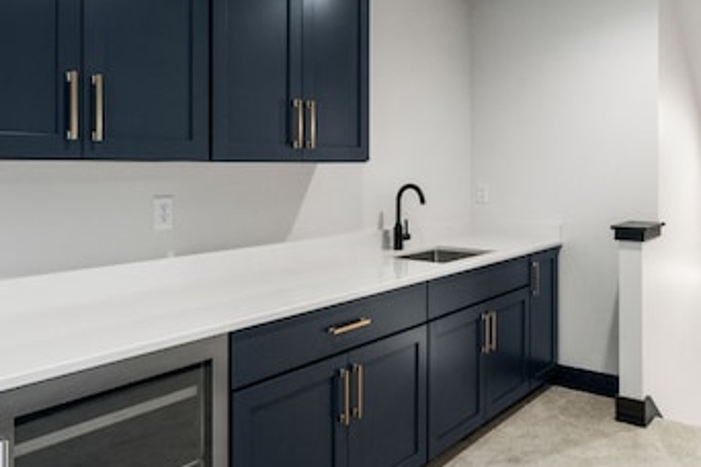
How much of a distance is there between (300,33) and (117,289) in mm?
1161

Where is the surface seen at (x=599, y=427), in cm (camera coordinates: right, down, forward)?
(126, 97, 324)

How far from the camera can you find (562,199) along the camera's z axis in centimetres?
373

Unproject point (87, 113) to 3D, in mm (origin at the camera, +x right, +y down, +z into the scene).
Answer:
(-750, -350, 1918)

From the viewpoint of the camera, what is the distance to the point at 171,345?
176cm

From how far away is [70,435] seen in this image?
1616mm

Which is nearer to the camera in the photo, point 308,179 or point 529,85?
point 308,179

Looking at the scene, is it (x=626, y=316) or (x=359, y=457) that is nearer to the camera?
(x=359, y=457)

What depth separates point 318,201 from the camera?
3.15 meters

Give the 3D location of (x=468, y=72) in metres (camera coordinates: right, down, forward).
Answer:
(0.77, -1.05, 4.09)

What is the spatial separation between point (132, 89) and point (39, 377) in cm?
91

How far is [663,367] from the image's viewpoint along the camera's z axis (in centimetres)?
361

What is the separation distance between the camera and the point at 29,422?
1549 mm

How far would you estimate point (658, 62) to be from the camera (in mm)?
3305

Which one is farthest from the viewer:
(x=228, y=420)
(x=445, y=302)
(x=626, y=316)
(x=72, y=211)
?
(x=626, y=316)

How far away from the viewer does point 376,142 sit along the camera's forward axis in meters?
3.45

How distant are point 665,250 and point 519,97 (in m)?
1.25

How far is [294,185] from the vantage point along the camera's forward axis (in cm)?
302

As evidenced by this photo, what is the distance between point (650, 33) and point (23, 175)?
9.90 ft

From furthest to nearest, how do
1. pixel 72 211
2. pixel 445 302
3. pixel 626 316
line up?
1. pixel 626 316
2. pixel 445 302
3. pixel 72 211

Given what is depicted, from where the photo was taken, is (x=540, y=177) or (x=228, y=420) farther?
(x=540, y=177)

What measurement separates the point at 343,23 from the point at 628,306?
2.03 m

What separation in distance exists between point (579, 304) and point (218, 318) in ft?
8.13
